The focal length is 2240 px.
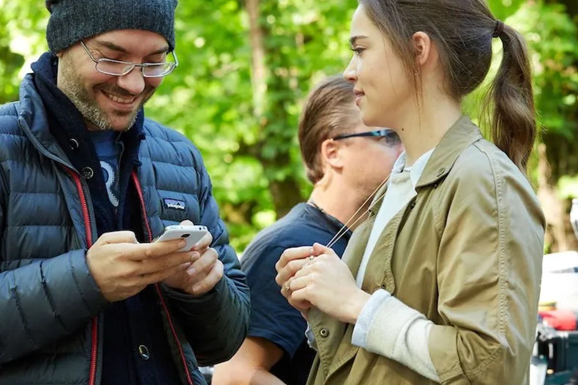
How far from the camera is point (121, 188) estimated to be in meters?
5.08

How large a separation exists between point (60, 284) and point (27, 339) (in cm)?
13

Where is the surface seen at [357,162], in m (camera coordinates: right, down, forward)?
(0.21, -0.09, 6.78)

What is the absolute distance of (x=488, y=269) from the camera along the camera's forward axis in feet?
13.2

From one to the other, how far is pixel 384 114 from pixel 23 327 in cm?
87

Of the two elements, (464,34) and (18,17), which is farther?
(18,17)

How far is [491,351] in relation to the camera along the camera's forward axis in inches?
155

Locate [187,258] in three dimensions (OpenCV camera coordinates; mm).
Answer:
(-207, 134, 4562)

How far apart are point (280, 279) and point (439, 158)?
521 mm

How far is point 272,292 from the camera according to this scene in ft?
20.5

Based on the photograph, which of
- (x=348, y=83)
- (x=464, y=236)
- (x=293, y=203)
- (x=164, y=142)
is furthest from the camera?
(x=293, y=203)

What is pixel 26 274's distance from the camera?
450 centimetres

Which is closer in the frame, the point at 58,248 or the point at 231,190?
the point at 58,248

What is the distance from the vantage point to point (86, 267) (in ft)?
14.6

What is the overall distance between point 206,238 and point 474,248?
2.46 feet

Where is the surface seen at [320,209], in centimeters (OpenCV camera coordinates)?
(10, 5, 674)

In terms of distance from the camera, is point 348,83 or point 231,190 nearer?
point 348,83

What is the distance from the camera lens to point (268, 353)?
6.19 m

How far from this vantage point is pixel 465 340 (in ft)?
13.0

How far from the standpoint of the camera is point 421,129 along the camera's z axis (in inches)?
181

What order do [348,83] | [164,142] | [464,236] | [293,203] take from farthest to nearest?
[293,203] → [348,83] → [164,142] → [464,236]

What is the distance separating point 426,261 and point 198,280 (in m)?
0.79

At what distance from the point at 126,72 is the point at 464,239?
47.1 inches
